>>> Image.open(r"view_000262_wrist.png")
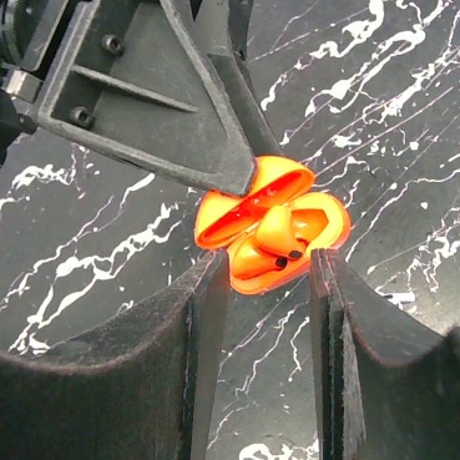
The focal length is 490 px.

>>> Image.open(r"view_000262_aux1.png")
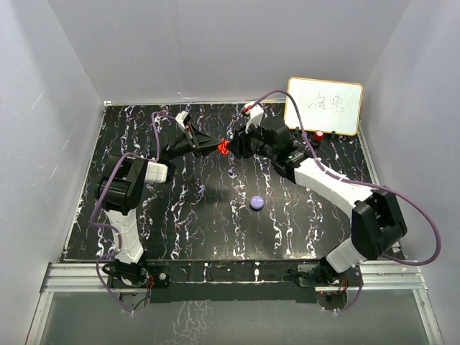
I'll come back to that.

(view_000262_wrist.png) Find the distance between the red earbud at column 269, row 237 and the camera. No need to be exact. 6 inches.
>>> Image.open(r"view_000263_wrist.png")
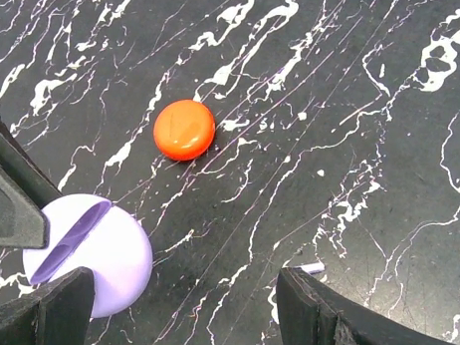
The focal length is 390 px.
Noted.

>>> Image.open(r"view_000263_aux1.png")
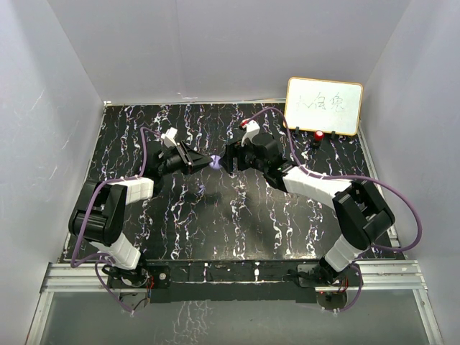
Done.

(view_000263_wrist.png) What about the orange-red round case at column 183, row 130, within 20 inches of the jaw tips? Yes.
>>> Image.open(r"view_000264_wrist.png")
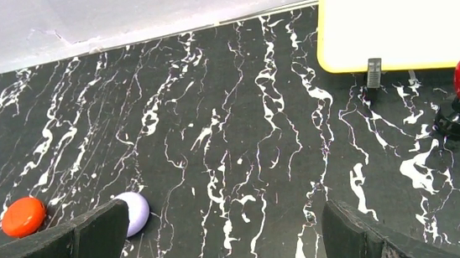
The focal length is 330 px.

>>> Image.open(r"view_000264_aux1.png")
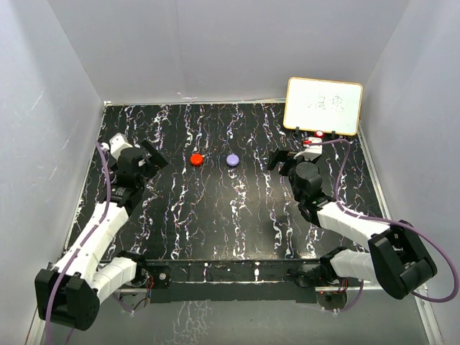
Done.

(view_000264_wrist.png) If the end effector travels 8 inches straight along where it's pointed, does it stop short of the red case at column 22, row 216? No.
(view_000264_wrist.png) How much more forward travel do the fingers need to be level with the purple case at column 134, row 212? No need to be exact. 4 inches.
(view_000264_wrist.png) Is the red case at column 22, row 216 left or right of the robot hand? Left.
